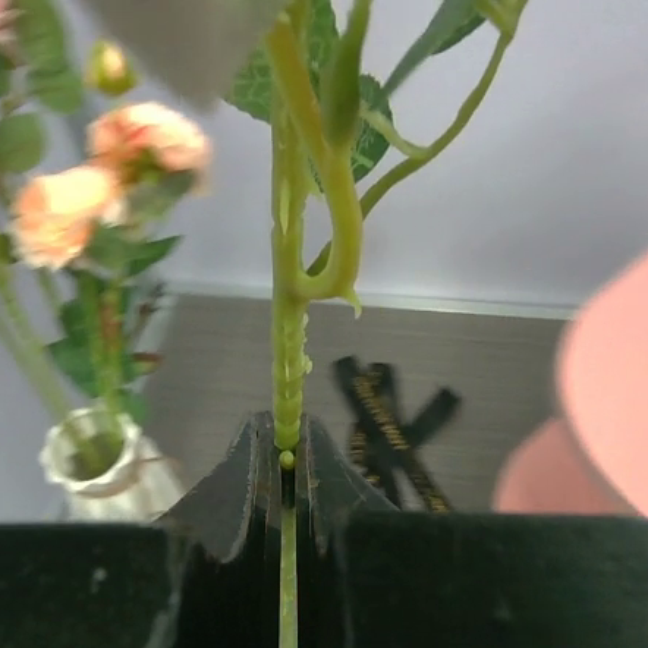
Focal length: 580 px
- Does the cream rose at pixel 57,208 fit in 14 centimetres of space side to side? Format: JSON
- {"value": true}
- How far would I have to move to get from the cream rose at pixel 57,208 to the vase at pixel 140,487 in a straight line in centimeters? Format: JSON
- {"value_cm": 22}
